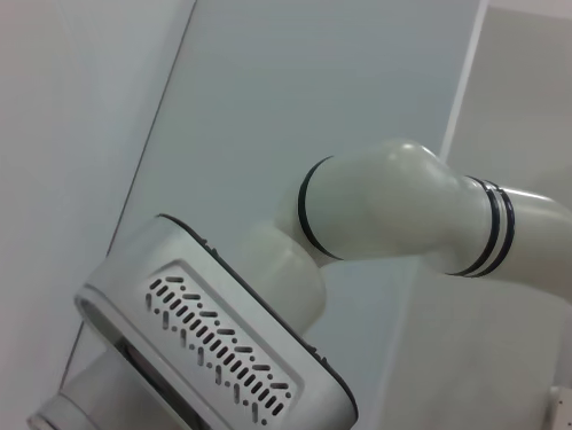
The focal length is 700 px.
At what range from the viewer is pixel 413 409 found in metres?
1.76

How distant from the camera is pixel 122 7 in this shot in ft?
2.69

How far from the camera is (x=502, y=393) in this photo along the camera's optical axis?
174.5cm

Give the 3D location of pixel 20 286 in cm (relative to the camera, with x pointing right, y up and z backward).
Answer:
(-29.4, -7.9, -76.8)

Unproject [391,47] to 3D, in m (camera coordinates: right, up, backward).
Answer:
(0.139, 0.222, -0.930)

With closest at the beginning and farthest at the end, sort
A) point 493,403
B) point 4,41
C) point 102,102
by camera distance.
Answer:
1. point 4,41
2. point 102,102
3. point 493,403

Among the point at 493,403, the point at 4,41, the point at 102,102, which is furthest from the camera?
the point at 493,403

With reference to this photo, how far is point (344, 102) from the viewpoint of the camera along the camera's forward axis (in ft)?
3.03

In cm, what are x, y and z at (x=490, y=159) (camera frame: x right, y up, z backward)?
(53.0, 14.4, -184.3)

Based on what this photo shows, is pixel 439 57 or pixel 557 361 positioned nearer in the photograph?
pixel 439 57

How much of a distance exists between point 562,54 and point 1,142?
62.64 inches

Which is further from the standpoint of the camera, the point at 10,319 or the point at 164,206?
the point at 164,206

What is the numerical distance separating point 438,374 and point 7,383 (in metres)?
1.22

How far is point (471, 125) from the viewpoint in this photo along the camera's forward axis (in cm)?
186.7

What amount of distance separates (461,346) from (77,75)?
1302mm

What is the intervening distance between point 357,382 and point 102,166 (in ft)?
1.35

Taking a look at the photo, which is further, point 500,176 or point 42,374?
point 500,176

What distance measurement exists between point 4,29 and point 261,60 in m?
0.39

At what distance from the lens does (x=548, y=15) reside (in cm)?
188.9

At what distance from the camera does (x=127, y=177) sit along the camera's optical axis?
0.94 meters

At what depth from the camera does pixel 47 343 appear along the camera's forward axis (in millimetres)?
855

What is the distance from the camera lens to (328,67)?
3.082 feet

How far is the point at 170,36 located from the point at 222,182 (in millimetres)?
216
